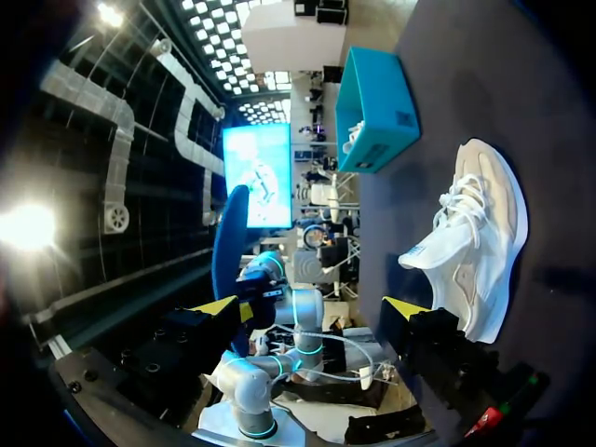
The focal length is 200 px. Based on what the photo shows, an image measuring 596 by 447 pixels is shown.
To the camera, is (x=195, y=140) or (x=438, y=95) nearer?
(x=438, y=95)

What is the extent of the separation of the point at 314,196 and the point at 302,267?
1184 millimetres

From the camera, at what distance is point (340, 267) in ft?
10.149

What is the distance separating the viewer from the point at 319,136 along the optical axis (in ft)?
18.955

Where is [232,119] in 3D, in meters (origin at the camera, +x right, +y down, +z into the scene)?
(-3.037, -4.225, 6.299)

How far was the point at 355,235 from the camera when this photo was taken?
3661 millimetres

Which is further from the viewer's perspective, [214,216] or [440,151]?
[214,216]

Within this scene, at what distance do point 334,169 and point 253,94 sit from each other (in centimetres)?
430.8

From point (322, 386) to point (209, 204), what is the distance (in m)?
6.113

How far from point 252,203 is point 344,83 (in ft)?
4.943

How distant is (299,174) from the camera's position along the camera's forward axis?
6.073 metres

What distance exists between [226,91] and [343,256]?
6.956m

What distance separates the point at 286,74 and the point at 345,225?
5388 mm

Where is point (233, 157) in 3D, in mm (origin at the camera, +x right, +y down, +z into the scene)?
(-716, -656, 1627)

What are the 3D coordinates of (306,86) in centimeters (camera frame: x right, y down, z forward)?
(-13.8, -479.4, 532.0)

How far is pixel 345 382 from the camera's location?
2.042 m

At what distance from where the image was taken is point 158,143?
3.664 metres

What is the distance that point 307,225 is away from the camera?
135.38 inches

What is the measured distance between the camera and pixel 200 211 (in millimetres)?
5641

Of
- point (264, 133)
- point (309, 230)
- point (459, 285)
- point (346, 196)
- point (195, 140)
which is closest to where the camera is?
point (459, 285)

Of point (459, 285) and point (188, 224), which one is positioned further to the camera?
point (188, 224)

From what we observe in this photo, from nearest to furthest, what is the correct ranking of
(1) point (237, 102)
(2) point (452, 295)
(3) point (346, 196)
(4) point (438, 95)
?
(2) point (452, 295) < (4) point (438, 95) < (3) point (346, 196) < (1) point (237, 102)

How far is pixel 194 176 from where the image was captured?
204.93 inches
